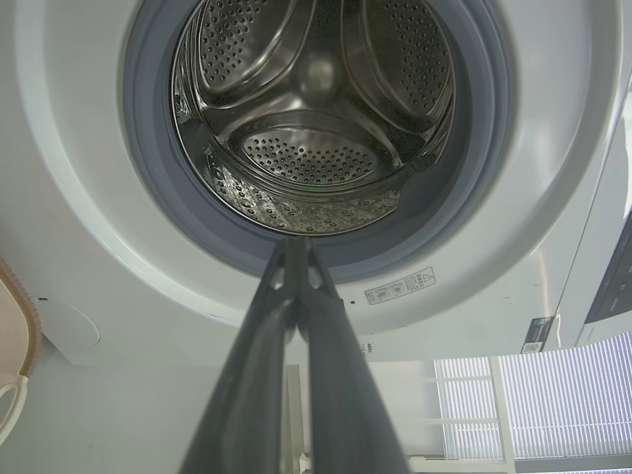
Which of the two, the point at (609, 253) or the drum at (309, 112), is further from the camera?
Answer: I'd go with the drum at (309, 112).
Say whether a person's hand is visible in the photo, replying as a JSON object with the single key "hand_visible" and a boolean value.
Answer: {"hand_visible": false}
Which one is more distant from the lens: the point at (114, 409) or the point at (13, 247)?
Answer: Looks like the point at (114, 409).
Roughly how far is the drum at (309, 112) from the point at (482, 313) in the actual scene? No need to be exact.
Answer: ~49 centimeters
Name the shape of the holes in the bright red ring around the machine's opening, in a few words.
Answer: The ring is grey, without visible holes
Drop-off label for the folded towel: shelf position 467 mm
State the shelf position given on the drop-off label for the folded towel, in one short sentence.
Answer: The shelf position for the folded towel is 467 mm.
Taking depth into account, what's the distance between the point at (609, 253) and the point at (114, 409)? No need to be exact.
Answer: Estimated: 84 centimeters.
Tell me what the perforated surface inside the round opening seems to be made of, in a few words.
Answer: Shiny metal
